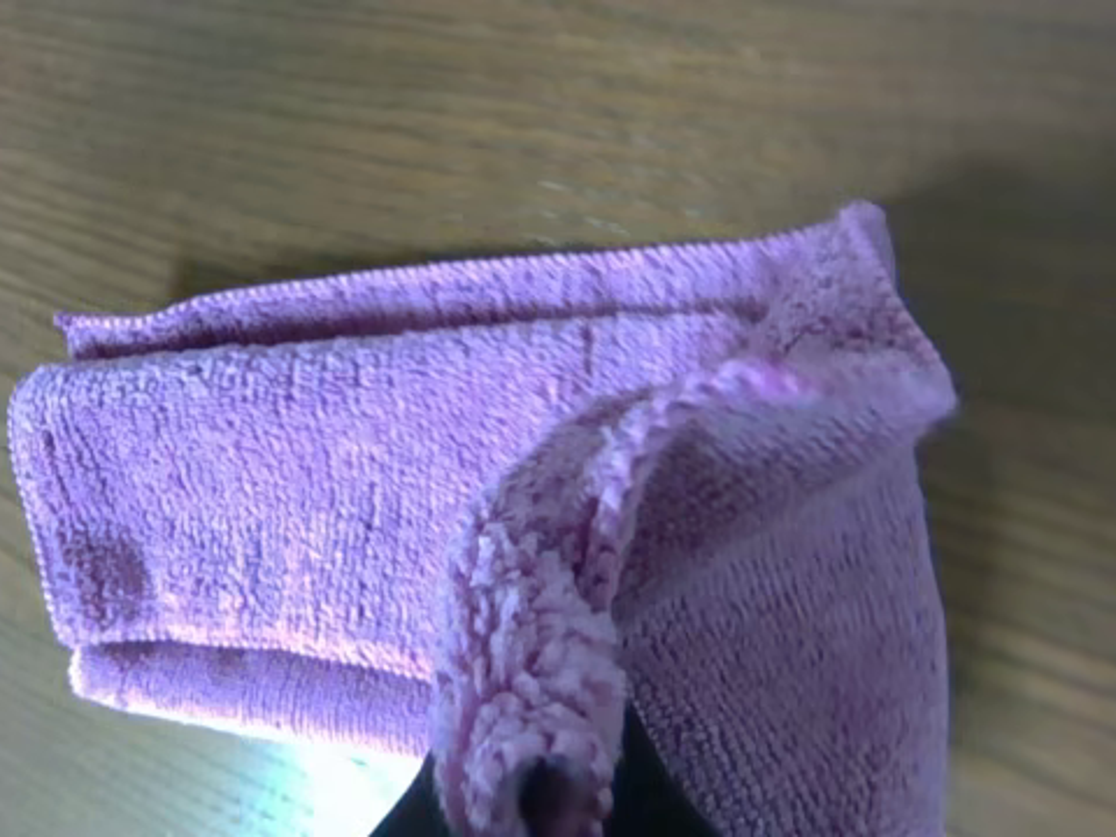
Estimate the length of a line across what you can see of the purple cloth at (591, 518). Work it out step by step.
True size ≈ 20.6 cm
Opposite edges: (28, 515), (921, 521)
Apparent size = √((921 - 28)² + (521 - 515)²) = 893 px
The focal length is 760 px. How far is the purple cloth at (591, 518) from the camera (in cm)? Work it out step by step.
Depth = focal length × true size / apparent size = 760 × 20.6 / 893 = 17.5 cm
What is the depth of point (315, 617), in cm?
18.0
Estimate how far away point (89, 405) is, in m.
0.182
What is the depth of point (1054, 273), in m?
0.139
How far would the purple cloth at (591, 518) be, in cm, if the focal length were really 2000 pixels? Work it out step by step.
Depth = focal length × true size / apparent size = 2000 × 20.6 / 893 = 46.1 cm
